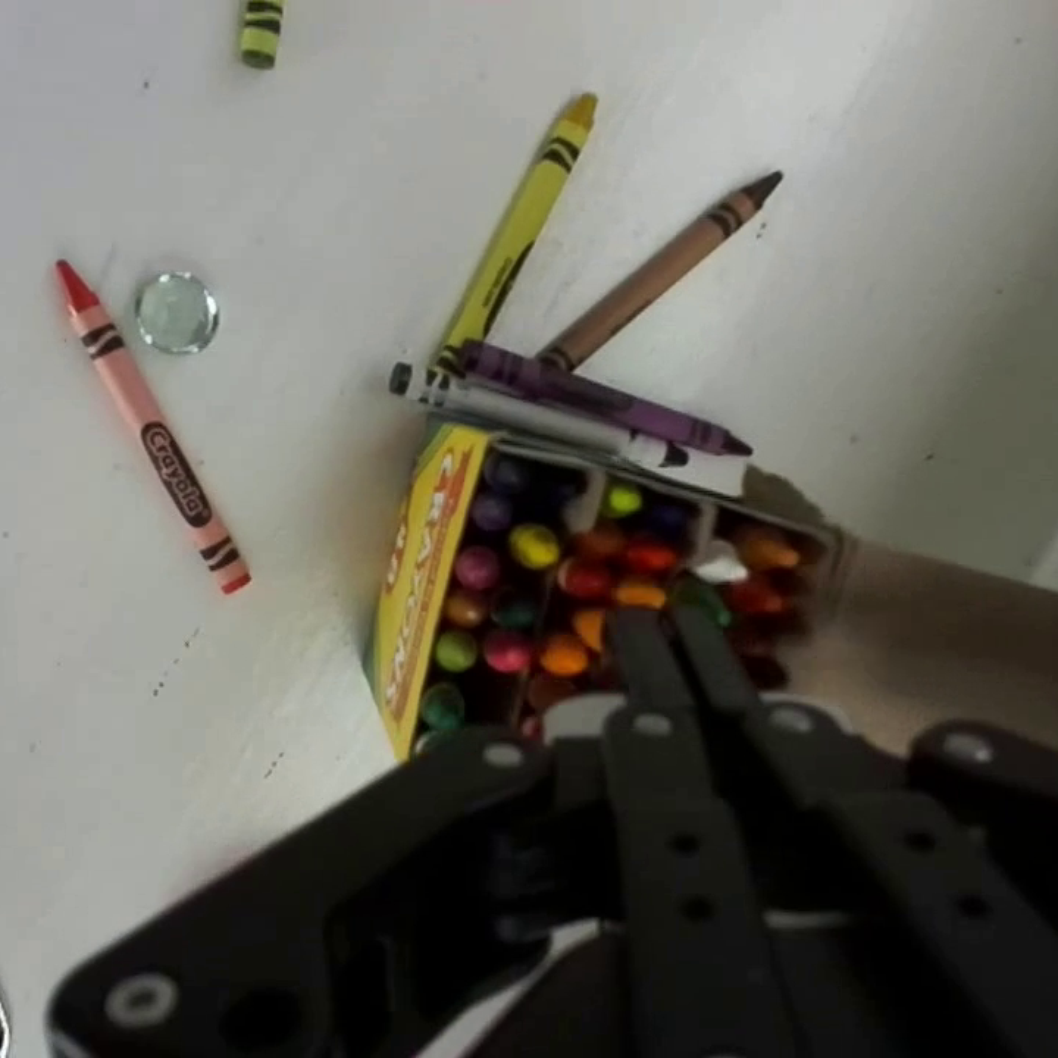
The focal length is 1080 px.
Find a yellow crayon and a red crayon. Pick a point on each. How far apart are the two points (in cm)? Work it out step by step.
Yellow crayon: at (494, 276), depth ≈ 27.6 cm
Red crayon: at (94, 328), depth ≈ 26.1 cm
Difference in the image plane ≈ 9.8 cm
Depth difference = 27.6 - 26.1 = 1.5 cm
Distance = √(difference in the image plane² + depth difference²) = √(9.8² + 1.5²) = 9.9 cm
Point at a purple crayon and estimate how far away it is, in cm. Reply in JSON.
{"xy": [513, 372], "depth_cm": 27.2}
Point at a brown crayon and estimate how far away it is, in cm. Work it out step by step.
Position in the image: (623, 303)
Opposite edges: (551, 365), (777, 172)
Apparent span = √((777 - 551)² + (365 - 172)²) = 297 px
Actual span ≈ 8.1 cm
Depth = focal length × actual span / apparent span = 1080 × 8.1 / 297 = 29.5 cm
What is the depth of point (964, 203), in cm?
30.5
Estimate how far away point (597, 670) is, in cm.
20.0
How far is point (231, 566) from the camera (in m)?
0.277
